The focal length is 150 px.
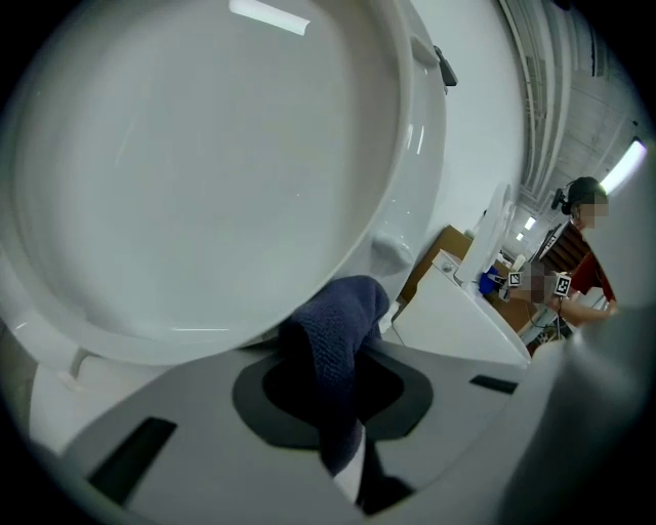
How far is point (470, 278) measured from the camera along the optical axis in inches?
19.92

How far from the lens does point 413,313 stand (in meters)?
0.722

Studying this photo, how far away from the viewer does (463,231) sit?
1.116 m

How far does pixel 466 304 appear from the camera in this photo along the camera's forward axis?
501mm

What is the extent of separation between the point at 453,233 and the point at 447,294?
536 millimetres

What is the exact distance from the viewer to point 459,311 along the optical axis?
52.4 cm

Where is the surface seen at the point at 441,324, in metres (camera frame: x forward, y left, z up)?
(0.586, -0.520, -0.299)

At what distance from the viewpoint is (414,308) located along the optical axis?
0.722 m

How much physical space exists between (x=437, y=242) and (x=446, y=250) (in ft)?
0.286

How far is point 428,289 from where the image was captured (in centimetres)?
66.6

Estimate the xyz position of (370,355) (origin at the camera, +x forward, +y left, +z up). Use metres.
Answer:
(0.074, -0.023, -0.052)

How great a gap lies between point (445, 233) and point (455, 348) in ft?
2.426

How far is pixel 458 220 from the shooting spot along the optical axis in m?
0.960

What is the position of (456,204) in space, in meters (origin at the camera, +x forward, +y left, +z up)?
(0.818, -0.850, 0.362)

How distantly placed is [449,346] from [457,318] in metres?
0.135

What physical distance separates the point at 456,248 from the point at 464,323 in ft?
1.820

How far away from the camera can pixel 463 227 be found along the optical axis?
1.067 meters
